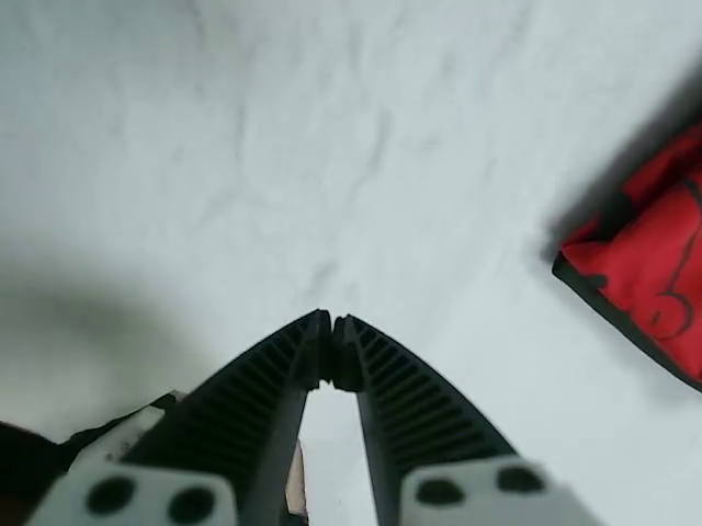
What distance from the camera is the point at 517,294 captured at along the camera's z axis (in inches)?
9.91

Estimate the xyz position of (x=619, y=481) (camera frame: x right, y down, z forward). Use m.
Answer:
(0.151, 0.128, 0.291)

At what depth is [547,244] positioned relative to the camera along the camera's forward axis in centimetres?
24.5

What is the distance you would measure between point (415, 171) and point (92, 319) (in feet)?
0.558

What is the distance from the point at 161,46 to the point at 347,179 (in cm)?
9.5

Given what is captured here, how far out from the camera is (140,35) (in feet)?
0.677

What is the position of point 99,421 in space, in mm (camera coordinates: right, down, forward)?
(-135, 81, 255)

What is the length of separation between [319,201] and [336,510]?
0.582 ft

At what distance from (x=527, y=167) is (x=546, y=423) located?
0.469ft

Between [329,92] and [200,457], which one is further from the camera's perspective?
[329,92]

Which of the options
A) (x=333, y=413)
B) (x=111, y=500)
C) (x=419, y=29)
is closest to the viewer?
(x=111, y=500)

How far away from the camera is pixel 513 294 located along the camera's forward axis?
25.1 cm

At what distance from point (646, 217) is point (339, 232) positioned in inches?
5.39

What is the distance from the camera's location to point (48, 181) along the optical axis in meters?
0.220

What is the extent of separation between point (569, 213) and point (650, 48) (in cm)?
8.0

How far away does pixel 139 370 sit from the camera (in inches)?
9.79

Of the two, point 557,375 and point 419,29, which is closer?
point 419,29

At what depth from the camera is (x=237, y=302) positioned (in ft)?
0.794

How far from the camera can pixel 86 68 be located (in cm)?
20.8

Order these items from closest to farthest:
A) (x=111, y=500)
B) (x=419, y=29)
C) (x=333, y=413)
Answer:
(x=111, y=500) → (x=419, y=29) → (x=333, y=413)

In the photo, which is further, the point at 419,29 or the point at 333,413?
the point at 333,413

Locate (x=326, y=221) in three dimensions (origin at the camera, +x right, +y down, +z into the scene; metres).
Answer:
(-0.017, -0.020, 0.234)

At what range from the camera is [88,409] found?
0.828 ft
